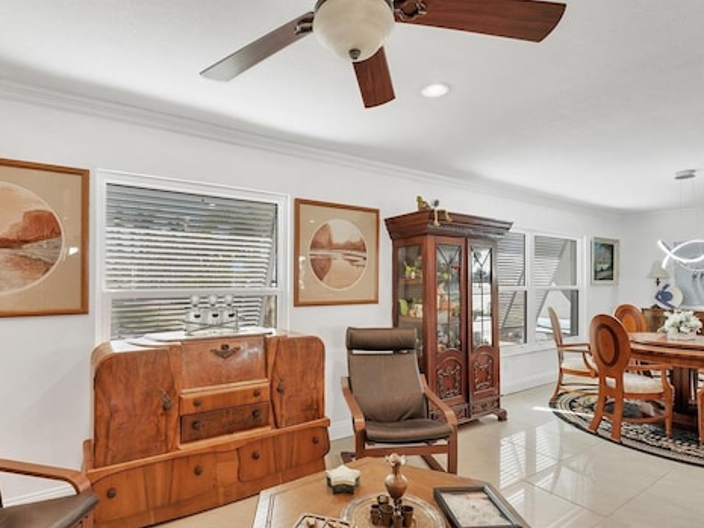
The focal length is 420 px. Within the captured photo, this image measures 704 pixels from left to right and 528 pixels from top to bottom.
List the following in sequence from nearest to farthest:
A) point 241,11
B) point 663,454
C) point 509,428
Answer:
1. point 241,11
2. point 663,454
3. point 509,428

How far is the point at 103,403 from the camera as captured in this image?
7.30 feet

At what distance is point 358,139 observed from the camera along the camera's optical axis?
3.41 m

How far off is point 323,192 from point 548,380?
13.5 feet

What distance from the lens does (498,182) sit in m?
4.85

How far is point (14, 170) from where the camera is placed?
2425mm

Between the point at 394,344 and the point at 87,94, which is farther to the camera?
the point at 394,344

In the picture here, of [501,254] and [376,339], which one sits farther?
[501,254]

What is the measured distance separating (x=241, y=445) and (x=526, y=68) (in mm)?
2728

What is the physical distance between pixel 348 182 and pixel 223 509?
8.93 ft

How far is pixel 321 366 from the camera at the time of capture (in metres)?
3.00

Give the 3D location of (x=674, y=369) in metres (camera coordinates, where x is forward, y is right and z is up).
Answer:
(4.17, 3.12, -1.03)

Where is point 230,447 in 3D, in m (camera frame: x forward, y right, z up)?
(2.59, -0.75, -1.14)

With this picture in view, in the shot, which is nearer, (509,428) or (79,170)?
(79,170)

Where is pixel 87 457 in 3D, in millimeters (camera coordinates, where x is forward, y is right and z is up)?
(2279, -1458, -1067)

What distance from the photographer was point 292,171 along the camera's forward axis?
3.54 m

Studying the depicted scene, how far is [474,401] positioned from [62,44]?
4.04m

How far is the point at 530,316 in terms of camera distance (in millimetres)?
5518

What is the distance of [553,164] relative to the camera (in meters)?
4.13

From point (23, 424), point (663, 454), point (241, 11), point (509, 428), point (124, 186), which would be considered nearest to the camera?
point (241, 11)

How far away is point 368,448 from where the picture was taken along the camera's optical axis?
2743mm

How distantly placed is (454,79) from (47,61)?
2144 millimetres

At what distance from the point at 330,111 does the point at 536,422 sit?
3489 mm
